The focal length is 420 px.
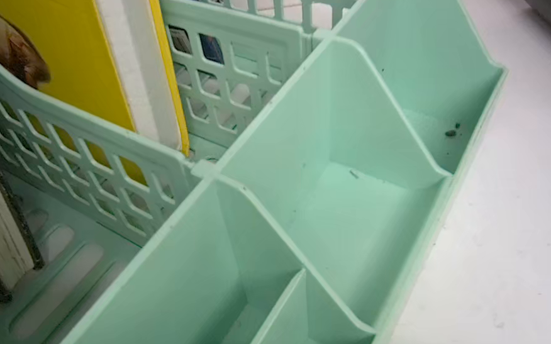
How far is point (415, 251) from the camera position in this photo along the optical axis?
16.4 centimetres

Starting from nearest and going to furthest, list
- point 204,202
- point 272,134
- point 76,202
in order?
point 204,202 < point 272,134 < point 76,202

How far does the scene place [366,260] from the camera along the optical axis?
0.601 feet

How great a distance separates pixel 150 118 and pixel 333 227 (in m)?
0.104

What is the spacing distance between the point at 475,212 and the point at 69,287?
0.214 metres

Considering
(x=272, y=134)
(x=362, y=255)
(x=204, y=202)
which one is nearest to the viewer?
(x=204, y=202)

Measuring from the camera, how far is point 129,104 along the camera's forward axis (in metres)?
0.209

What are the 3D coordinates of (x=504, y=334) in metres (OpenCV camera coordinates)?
(0.100, 0.067, 0.178)

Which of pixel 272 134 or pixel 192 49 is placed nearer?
pixel 272 134

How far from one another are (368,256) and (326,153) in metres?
0.053

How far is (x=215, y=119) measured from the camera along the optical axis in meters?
0.251

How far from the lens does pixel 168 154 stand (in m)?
0.141

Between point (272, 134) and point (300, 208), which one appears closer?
point (272, 134)

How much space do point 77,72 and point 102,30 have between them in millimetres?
33

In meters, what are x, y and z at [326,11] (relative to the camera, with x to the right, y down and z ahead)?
(0.031, -0.090, 0.279)

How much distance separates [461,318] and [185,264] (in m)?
0.130

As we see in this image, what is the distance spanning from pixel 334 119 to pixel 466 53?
0.091 m

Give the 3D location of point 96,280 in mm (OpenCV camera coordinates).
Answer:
(-92, 53, 211)

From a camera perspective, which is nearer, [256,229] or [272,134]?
[256,229]

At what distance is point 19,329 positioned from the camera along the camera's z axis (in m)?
0.195

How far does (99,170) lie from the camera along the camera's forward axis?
18.3 centimetres

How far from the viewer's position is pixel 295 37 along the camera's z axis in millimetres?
186

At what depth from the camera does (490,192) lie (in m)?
0.232
